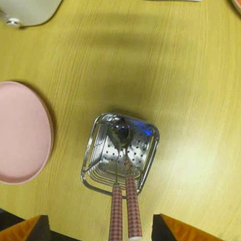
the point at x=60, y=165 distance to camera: 34.0 cm
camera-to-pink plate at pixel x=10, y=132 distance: 35.6 cm
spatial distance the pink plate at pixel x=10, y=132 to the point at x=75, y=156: 14.6 cm
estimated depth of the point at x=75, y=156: 33.6 cm
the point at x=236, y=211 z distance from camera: 28.3 cm
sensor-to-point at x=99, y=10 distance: 33.9 cm
